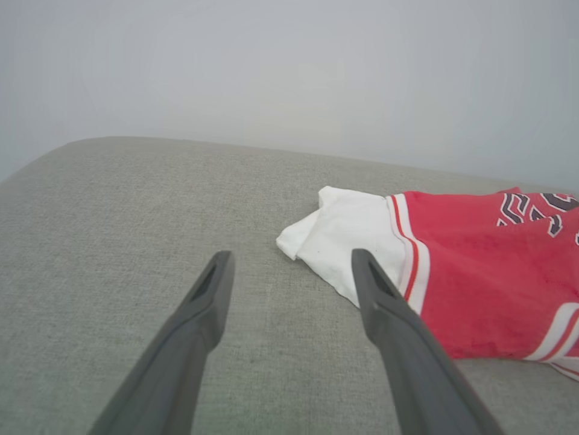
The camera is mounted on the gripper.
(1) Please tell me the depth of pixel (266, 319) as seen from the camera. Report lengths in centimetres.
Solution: Estimated at 19.3 centimetres.
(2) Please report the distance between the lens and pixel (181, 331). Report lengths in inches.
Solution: That's 2.8 inches.
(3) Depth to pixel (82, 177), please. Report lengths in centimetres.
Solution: 31.6 centimetres.
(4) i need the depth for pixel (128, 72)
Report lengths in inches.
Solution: The camera is 20.1 inches from pixel (128, 72).
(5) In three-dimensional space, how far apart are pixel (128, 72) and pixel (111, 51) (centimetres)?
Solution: It's about 3.9 centimetres.
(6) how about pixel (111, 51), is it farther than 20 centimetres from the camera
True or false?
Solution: True.
